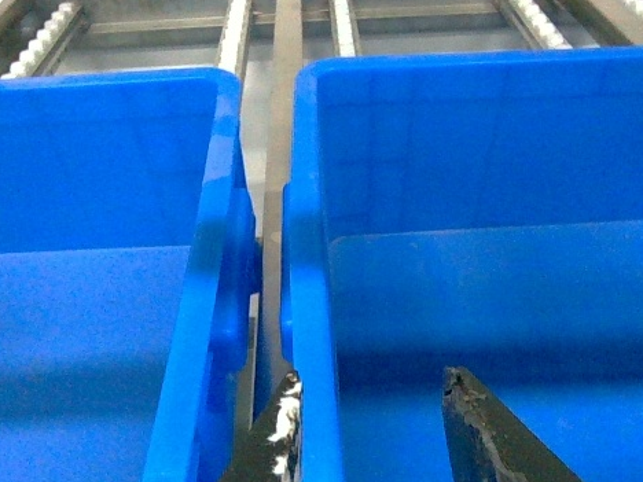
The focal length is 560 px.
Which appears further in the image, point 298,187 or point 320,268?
point 298,187

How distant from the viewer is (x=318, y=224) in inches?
10.55

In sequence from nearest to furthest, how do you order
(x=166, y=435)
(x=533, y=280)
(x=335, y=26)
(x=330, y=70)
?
(x=166, y=435)
(x=330, y=70)
(x=533, y=280)
(x=335, y=26)

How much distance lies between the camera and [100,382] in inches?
15.37

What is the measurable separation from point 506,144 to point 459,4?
2.046 feet

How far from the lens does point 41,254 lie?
0.47m

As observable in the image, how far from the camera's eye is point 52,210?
444mm

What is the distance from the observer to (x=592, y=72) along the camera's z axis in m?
0.38

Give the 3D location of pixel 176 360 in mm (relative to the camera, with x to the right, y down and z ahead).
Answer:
(-56, 47, 215)

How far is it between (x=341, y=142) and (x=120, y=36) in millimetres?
682

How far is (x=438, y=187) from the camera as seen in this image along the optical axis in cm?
44.2

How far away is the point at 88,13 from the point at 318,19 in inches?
14.79

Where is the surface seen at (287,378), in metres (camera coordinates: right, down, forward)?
(-0.006, 0.024, 0.096)

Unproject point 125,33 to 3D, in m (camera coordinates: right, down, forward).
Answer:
(-0.320, -0.339, 0.931)

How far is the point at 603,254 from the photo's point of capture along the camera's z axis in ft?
1.49

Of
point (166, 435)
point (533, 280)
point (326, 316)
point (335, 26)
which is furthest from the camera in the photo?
point (335, 26)

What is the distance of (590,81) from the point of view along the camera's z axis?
0.38 metres

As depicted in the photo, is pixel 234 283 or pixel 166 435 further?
pixel 234 283

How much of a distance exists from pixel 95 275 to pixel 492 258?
1.066ft

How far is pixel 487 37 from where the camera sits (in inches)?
37.26

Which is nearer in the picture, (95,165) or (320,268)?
(320,268)

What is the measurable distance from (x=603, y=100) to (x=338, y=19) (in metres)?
0.54

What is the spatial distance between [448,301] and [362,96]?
0.17 m
